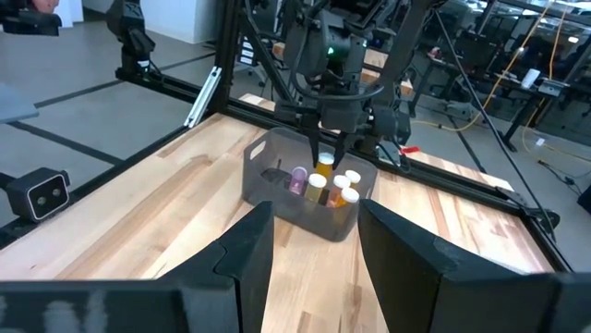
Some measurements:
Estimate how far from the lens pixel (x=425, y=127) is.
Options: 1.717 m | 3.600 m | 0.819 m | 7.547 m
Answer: 3.600 m
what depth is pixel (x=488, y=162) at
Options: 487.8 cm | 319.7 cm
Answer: 319.7 cm
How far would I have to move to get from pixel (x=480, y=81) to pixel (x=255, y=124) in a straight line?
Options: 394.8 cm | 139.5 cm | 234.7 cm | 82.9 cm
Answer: 394.8 cm
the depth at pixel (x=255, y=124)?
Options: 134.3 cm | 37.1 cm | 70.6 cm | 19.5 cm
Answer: 70.6 cm
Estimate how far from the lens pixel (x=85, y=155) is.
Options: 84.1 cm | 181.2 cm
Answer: 181.2 cm
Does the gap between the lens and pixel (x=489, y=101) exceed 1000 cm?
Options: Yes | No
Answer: No
